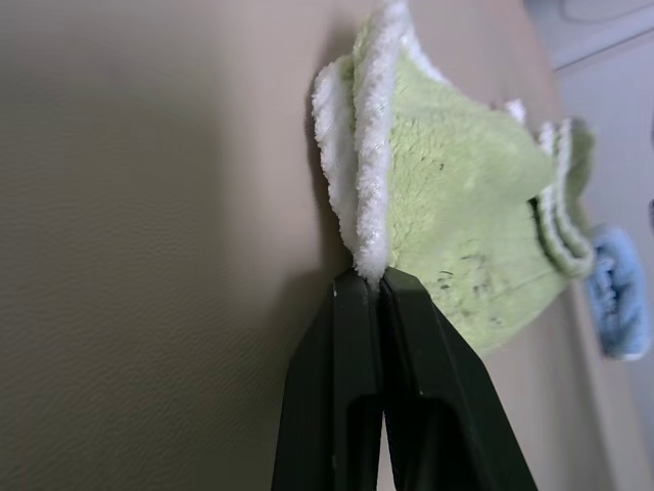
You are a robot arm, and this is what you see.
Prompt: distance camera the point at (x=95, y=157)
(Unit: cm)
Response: 7.0 centimeters

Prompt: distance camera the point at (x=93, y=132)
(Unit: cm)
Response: 7.0 centimeters

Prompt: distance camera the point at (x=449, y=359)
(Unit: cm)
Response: 6.5 centimeters

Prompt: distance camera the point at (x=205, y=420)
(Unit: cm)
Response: 7.3 centimeters

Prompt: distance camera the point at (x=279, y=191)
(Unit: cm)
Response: 9.7 centimeters

